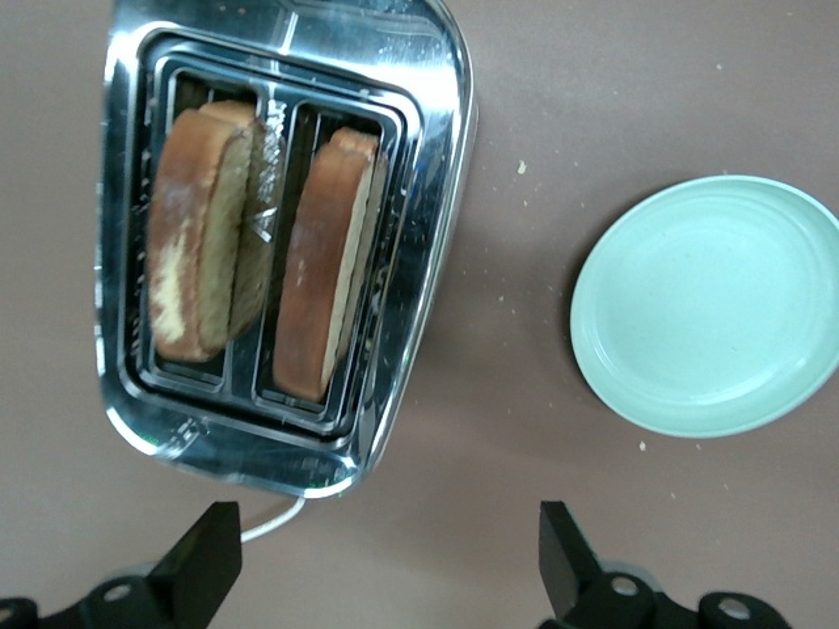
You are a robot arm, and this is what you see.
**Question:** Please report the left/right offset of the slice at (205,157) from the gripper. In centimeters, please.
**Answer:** 6 cm to the left to line up with the slice at (205,157).

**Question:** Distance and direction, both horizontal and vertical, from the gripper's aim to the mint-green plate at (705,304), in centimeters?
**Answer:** Move the gripper 22 cm to the right and 5 cm up.

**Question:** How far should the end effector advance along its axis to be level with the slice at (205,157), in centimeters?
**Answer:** I'd say 2 cm.

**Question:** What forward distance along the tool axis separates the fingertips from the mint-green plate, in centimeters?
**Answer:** 23 cm along the approach axis.

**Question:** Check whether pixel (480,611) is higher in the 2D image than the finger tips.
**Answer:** No.

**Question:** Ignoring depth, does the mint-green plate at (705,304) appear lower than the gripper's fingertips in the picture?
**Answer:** No.

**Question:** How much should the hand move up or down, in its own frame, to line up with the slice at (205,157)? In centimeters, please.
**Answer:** In the gripper frame, the vertical correction needed to align with the slice at (205,157) is 12 cm up.

